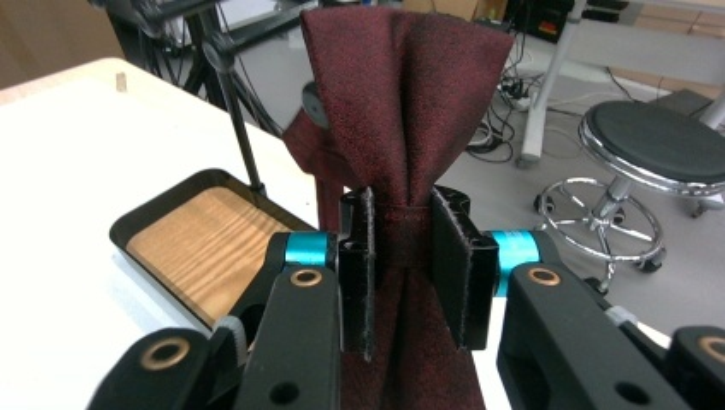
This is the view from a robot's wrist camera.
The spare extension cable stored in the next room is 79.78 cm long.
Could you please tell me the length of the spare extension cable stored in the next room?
The spare extension cable is 79.78 cm long.
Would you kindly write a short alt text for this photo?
A robotic gripper pinches a piece of dark red fabric above a table in a cluttered workspace.
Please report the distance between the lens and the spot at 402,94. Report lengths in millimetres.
113 millimeters
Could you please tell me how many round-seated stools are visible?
One stool
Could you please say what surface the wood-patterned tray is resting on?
A white tabletop
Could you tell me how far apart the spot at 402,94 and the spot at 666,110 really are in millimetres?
1061 millimeters
